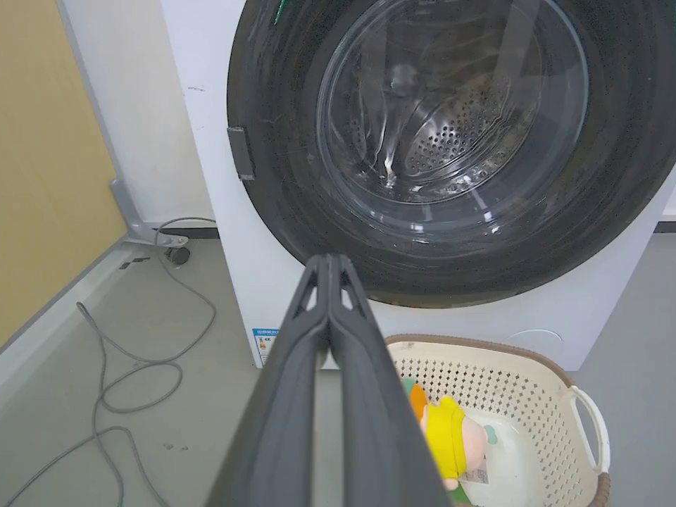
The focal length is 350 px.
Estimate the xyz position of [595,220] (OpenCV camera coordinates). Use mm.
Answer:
(309, -40, 409)

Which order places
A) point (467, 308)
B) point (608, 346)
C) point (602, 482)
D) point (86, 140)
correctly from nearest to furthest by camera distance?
point (602, 482) → point (467, 308) → point (608, 346) → point (86, 140)

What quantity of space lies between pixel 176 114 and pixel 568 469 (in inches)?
44.14

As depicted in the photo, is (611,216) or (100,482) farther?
(100,482)

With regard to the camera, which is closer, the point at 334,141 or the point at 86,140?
the point at 334,141

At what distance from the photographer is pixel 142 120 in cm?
95.3

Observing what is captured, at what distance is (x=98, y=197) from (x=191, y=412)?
2.248 ft

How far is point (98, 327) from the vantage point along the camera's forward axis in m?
0.860

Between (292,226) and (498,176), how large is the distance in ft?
0.938

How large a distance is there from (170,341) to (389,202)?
2.058ft

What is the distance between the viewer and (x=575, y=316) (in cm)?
55.5

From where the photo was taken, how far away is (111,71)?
2.878 feet

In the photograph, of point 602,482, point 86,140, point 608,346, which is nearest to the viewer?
point 602,482

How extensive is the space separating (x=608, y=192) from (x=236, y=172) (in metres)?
0.447

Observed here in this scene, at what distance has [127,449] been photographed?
0.604 metres

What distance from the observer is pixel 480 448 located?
50.0 centimetres

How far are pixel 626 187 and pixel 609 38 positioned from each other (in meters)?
0.161

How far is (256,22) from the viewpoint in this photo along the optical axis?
324mm

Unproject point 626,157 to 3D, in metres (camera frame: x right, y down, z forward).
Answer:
(0.315, -0.105, 0.366)

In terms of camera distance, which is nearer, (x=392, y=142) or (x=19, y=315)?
(x=392, y=142)

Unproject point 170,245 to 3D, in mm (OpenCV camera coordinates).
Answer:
(-525, -25, 1074)

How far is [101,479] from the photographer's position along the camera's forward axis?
56.5 centimetres

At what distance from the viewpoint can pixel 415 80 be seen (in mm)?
405
